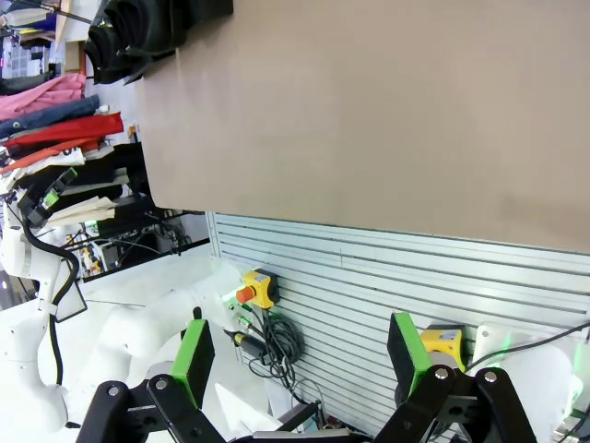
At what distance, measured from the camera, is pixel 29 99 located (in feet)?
4.369

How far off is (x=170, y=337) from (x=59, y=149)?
4.507 ft

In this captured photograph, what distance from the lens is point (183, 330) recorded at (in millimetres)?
838

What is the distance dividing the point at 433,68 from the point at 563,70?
0.476 ft

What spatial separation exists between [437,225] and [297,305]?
521 mm

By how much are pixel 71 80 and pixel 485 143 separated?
2118 mm

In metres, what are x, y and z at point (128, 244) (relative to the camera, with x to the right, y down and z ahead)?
(-1.864, 0.184, 3.421)

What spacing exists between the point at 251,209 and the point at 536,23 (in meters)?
0.534

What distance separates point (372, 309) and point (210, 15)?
0.630m

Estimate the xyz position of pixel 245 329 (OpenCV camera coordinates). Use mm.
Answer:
(-151, 310, 975)

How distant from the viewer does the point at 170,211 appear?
3112 mm

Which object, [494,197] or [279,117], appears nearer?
[494,197]

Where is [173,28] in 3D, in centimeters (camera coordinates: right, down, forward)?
(-21.1, -34.5, 48.1)

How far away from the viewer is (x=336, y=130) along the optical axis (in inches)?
17.01

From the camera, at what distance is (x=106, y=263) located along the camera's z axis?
3182 millimetres

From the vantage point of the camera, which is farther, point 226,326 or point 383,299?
point 226,326

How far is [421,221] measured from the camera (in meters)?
0.382

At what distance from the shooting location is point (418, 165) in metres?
0.365

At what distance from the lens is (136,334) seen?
0.698 m

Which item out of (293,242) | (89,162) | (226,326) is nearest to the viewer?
(293,242)

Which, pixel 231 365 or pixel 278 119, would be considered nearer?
pixel 278 119

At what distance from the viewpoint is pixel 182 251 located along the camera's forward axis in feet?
4.142

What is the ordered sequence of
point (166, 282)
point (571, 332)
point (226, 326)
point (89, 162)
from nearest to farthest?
point (571, 332)
point (226, 326)
point (166, 282)
point (89, 162)
